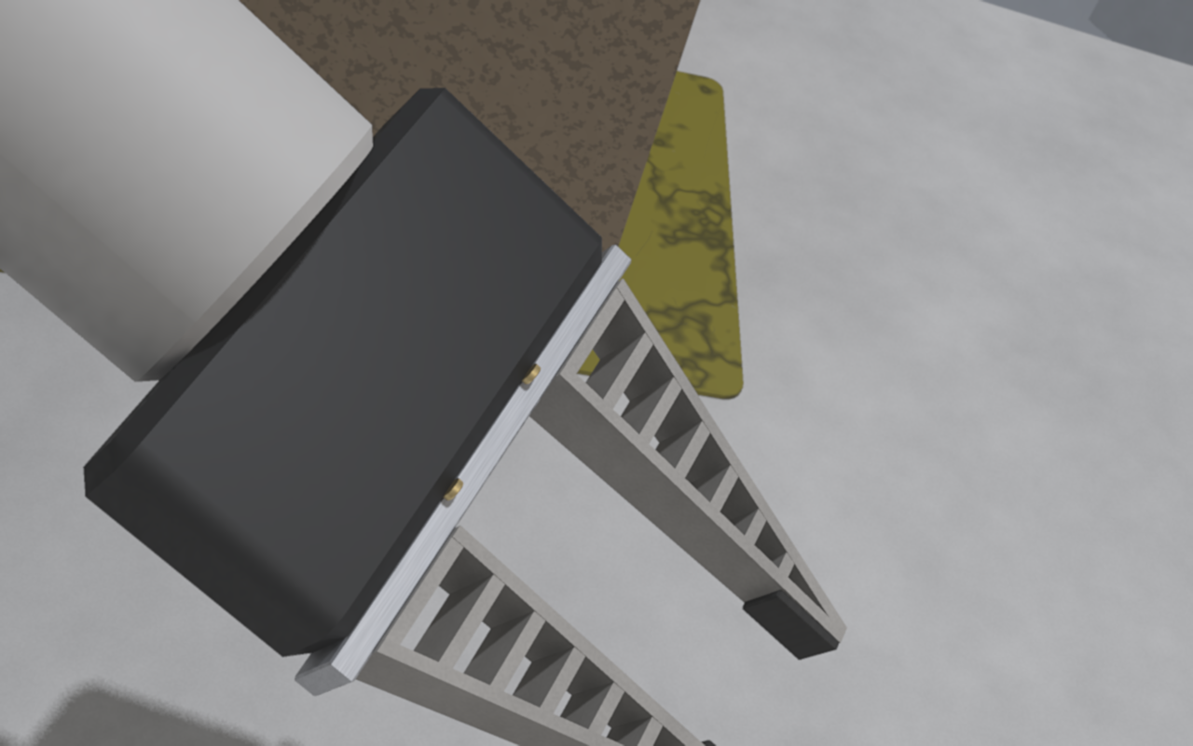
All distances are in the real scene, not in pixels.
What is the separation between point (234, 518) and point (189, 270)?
0.149 ft

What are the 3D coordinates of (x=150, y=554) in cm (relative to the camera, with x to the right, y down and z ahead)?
(-14.1, 5.7, 49.9)

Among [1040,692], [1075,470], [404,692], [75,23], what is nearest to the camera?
[75,23]

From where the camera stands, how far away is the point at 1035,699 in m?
0.543

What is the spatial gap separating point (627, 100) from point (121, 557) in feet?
0.719

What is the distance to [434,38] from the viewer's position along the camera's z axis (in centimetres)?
51.2

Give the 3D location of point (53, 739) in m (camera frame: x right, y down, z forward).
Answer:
(-0.155, 0.105, 0.449)

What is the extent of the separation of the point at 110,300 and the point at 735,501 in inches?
5.90

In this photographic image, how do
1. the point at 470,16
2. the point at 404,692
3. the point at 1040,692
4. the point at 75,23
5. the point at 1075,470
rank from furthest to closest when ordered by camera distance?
1. the point at 1075,470
2. the point at 1040,692
3. the point at 470,16
4. the point at 404,692
5. the point at 75,23

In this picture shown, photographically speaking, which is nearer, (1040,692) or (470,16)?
(470,16)

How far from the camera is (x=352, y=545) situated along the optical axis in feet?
0.967

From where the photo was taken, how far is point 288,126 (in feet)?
0.955

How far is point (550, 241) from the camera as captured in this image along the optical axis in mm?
346

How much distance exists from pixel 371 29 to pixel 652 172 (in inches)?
7.99

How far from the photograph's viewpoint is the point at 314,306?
12.09 inches

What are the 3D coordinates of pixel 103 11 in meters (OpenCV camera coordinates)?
(-0.087, -0.064, 0.278)

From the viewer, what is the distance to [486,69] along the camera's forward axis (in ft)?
1.700

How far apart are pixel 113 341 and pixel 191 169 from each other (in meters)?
0.039

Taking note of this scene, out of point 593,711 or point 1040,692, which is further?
point 1040,692

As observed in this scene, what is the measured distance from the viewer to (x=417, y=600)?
302 mm

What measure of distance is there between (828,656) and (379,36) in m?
0.256

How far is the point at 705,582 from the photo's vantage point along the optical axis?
1.785 ft

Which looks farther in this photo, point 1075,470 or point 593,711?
point 1075,470
